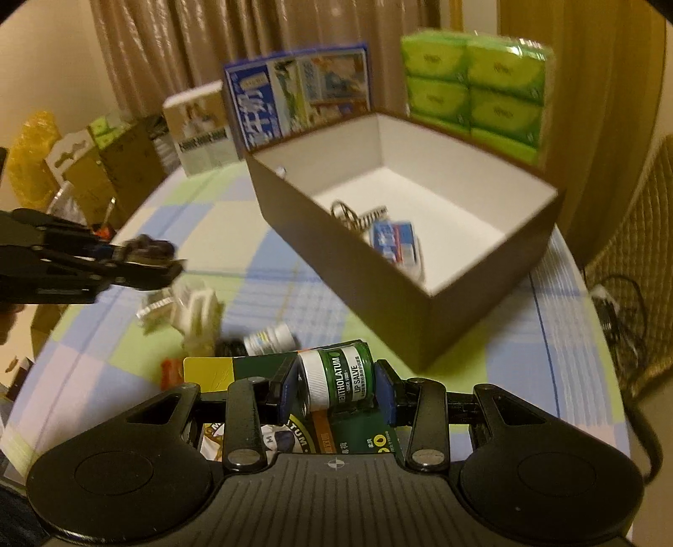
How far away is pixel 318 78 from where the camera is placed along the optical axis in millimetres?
488

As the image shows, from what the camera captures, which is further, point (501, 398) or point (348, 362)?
point (348, 362)

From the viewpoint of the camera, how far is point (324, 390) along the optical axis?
0.131 meters

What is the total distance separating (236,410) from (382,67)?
1.552 m

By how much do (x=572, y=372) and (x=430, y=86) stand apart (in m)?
0.506

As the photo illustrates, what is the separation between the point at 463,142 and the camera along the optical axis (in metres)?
0.370

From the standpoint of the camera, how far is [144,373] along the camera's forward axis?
0.316 meters

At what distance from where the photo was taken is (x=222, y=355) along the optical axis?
0.302 metres

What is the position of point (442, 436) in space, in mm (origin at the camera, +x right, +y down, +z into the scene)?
(25, 33, 64)

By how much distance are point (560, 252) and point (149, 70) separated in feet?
6.708

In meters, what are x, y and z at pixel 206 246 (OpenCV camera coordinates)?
(-0.201, -0.069, 0.462)

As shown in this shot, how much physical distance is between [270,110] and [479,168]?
1.385ft

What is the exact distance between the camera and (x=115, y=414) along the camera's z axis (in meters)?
0.278

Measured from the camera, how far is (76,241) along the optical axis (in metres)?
0.196

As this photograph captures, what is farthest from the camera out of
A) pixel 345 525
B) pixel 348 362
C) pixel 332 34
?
pixel 332 34

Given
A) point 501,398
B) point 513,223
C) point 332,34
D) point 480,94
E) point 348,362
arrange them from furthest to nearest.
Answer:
point 332,34
point 480,94
point 513,223
point 348,362
point 501,398

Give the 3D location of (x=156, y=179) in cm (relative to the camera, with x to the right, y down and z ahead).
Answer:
(-88.2, -55.4, 130.5)

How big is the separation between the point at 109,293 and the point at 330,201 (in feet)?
1.312

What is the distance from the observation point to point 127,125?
1092 mm

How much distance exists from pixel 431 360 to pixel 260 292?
0.220 m

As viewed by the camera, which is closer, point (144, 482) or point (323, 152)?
point (144, 482)

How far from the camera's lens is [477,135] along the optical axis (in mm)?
468

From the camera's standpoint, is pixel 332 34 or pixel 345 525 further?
pixel 332 34
